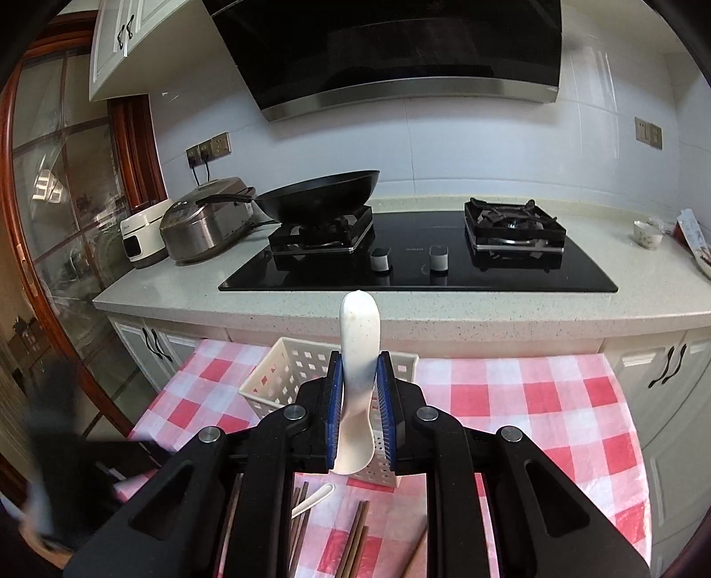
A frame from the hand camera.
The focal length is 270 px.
depth from camera for the small spoon at <313, 497>
(Unit: centimetres) No need to be exact. Just the number. Answer: 25
Check whether the spot at pixel <163, 159> lies at a greater depth than the white soup spoon at <358, 369>. Yes or no? Answer: yes
Which is at less depth: the spot at pixel <281, 75> or the basket at <285, 374>? Answer: basket at <285, 374>
